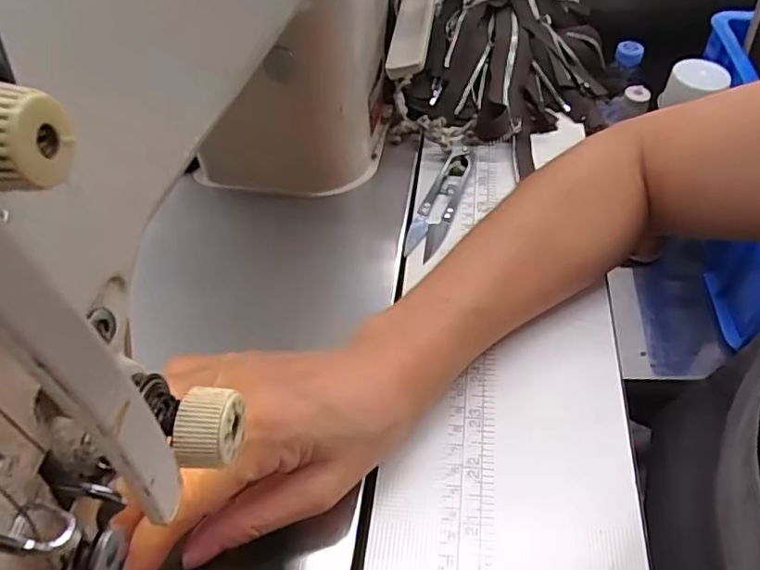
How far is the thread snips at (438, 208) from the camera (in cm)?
39.4
